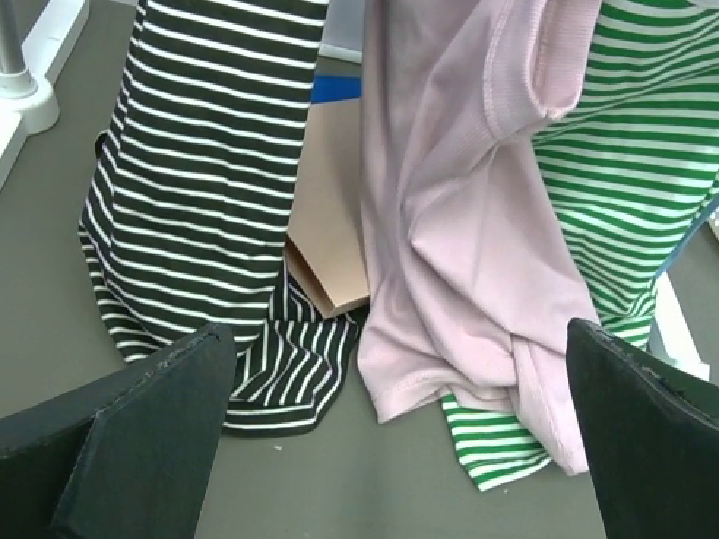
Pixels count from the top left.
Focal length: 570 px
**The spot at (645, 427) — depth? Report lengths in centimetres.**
Its depth is about 10 cm.

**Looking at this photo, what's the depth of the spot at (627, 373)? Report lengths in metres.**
Depth: 0.10 m.

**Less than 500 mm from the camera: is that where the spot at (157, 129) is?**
Yep.

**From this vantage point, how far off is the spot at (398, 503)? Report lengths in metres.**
About 0.34 m.

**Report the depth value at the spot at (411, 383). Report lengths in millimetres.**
369 mm, roughly.

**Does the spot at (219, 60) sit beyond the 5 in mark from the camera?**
Yep.

